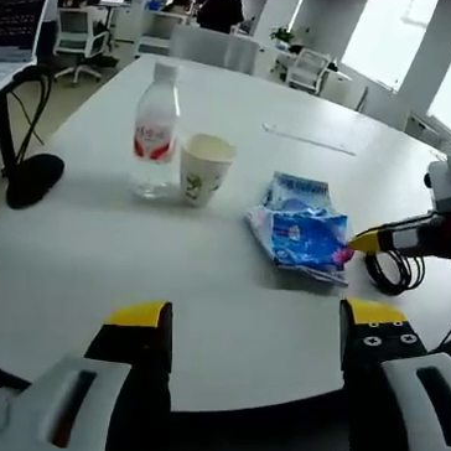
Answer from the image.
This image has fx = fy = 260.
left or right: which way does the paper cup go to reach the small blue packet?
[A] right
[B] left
[A]

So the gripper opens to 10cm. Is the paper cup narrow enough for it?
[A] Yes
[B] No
[A]

